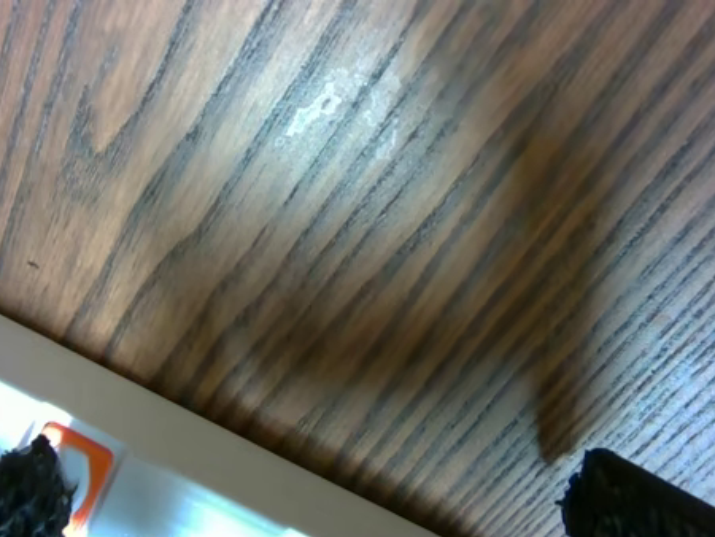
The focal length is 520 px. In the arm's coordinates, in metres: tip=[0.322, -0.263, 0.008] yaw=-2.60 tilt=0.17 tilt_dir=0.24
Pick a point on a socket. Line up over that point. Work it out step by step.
Socket: at (191, 475)
Spot straight below the gripper: (341, 416)
Error right in the image ≈ -0.027 m
Error up in the image ≈ -0.005 m
Image right, in the arm's axes = (cos(yaw), sin(yaw)) = (cos(-2.60), sin(-2.60)) = (-0.857, -0.516)
Image up, in the arm's axes = (-sin(yaw), cos(yaw)) = (0.516, -0.857)
Move = error right × image right + error up × image up = -0.027 × (-0.857, -0.516) + (-0.005) × (0.516, -0.857) = (0.021, 0.018) m
Goal = tip + move = (0.322, -0.263) + (0.021, 0.018) = (0.343, -0.245) m
Distance to move = √(0.021² + 0.018²) = 0.028 m
Lined up before the move (within 0.02 m)? 0.028 ≥ 0.02, so no
